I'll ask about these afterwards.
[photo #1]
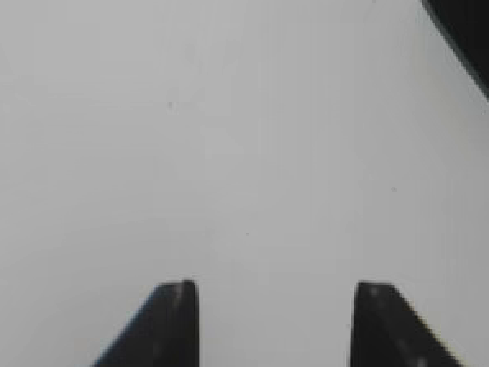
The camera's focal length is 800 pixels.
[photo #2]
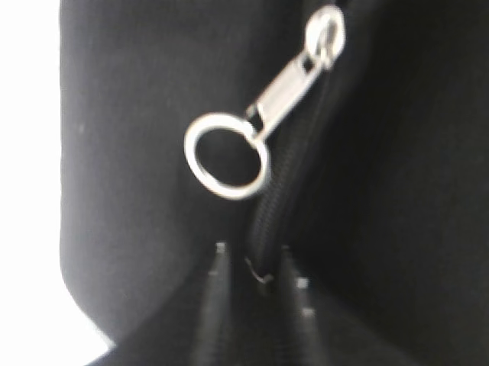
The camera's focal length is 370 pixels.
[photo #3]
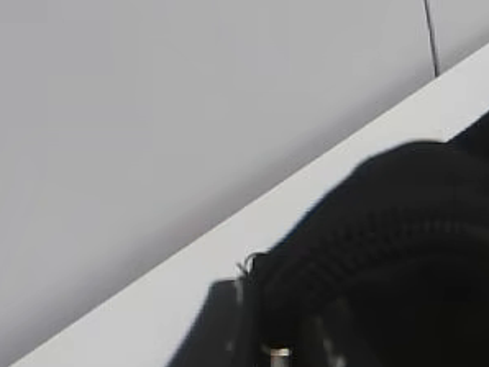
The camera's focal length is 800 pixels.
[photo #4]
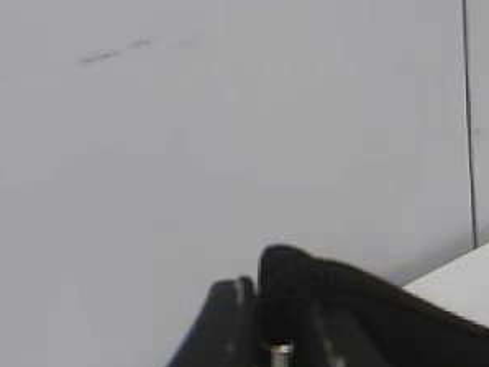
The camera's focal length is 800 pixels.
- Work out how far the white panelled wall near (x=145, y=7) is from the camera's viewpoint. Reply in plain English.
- The depth is 44.7 cm.
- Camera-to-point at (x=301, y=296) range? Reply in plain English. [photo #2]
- The point at (x=301, y=296) sits about 8.5 cm away.
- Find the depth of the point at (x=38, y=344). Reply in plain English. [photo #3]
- 51.5 cm from the camera.
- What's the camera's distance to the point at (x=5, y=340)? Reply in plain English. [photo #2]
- Approximately 14.2 cm.
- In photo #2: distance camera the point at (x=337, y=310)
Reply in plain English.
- I'd say 8.0 cm.
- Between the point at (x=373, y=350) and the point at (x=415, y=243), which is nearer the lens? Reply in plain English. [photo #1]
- The point at (x=373, y=350) is closer.
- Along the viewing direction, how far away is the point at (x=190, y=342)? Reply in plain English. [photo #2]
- Depth: 6.8 cm.
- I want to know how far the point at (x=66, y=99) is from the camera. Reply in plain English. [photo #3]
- 46.3 cm.
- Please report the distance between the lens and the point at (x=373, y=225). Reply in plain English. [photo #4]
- It's roughly 59.7 cm from the lens.
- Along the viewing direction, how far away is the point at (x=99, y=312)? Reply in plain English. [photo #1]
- 39.6 cm.
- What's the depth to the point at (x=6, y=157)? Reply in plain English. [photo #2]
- Close to 19.5 cm.
